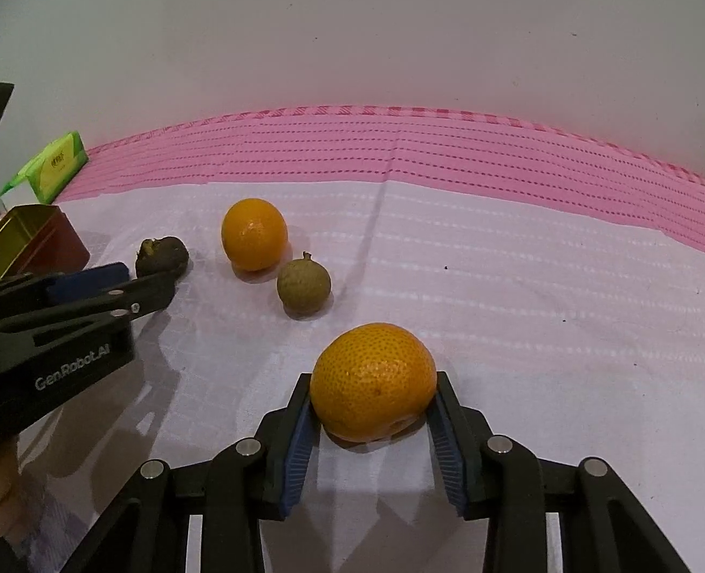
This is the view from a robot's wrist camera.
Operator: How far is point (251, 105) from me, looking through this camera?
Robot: 34.3 cm
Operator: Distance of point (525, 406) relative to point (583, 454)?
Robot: 3.4 cm
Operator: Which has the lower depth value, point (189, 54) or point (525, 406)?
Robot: point (525, 406)
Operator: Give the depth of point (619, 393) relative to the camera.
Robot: 10.9 cm
